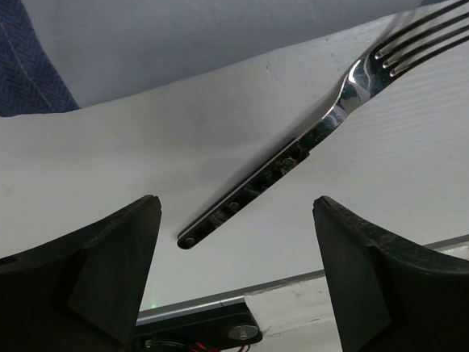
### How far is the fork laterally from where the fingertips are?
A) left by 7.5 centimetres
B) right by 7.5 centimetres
B) right by 7.5 centimetres

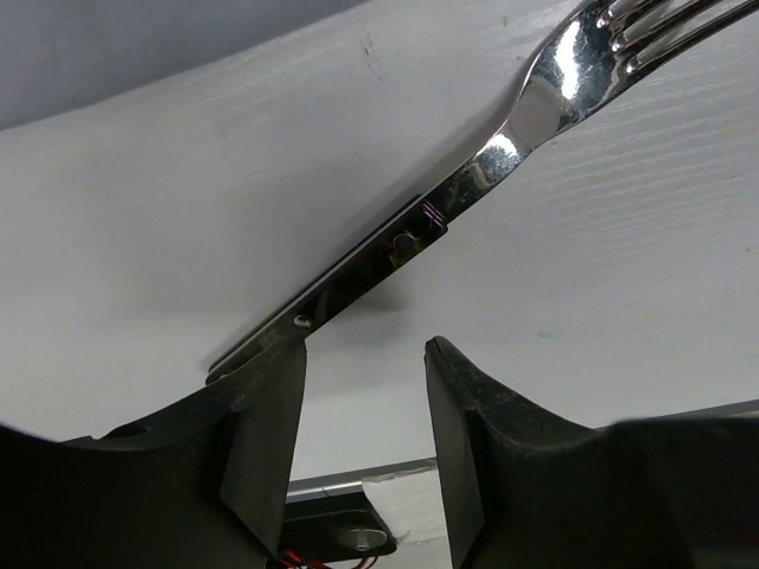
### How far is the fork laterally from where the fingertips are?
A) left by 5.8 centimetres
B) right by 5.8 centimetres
B) right by 5.8 centimetres

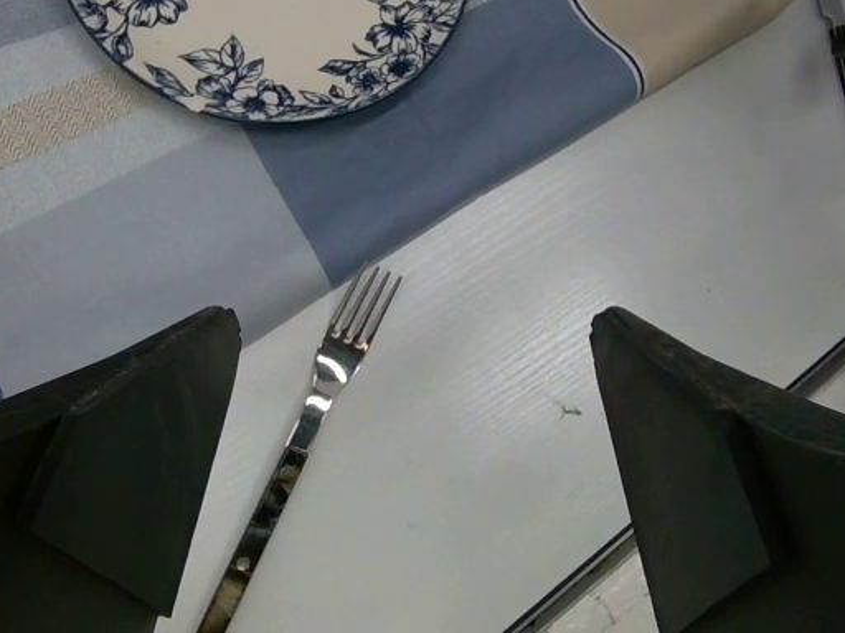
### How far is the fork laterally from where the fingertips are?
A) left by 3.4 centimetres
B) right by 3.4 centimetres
A) left by 3.4 centimetres

